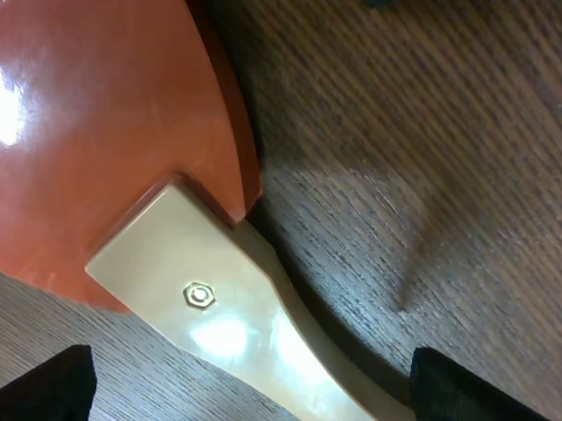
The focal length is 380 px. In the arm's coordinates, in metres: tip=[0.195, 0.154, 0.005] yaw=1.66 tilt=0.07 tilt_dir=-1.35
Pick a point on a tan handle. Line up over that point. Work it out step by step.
Tan handle: at (221, 316)
Going straight down, the gripper lands at: (252, 347)
Error right in the image: about -0.007 m
Error up in the image: about 0.010 m
Image right, in the arm's axes = (cos(yaw), sin(yaw)) = (cos(1.66), sin(1.66)) = (-0.089, 0.996)
Image up, in the arm's axes = (-sin(yaw), cos(yaw)) = (-0.996, -0.089)
Move = error right * image right + error up * image up = -0.007 * (-0.089, 0.996) + 0.010 * (-0.996, -0.089) = (-0.009, -0.008) m
New position = tip + move = (0.195, 0.154) + (-0.009, -0.008) = (0.186, 0.146) m
Length of the move = sqrt((-0.009)^2 + (-0.008)^2) = 0.012 m
Already lined up (within 0.02 m)? 0.012 < 0.02, so yes
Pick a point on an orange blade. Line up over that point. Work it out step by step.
Orange blade: at (69, 139)
Going straight down, the gripper lands at: (252, 347)
Error right in the image: about -0.039 m
Error up in the image: about 0.052 m
Image right, in the arm's axes = (cos(yaw), sin(yaw)) = (cos(1.66), sin(1.66)) = (-0.089, 0.996)
Image up, in the arm's axes = (-sin(yaw), cos(yaw)) = (-0.996, -0.089)
Move = error right * image right + error up * image up = -0.039 * (-0.089, 0.996) + 0.052 * (-0.996, -0.089) = (-0.048, -0.043) m
New position = tip + move = (0.195, 0.154) + (-0.048, -0.043) = (0.147, 0.111) m
Length of the move = sqrt((-0.048)^2 + (-0.043)^2) = 0.064 m
Already lined up (within 0.02 m)? 0.064 >= 0.02, so no
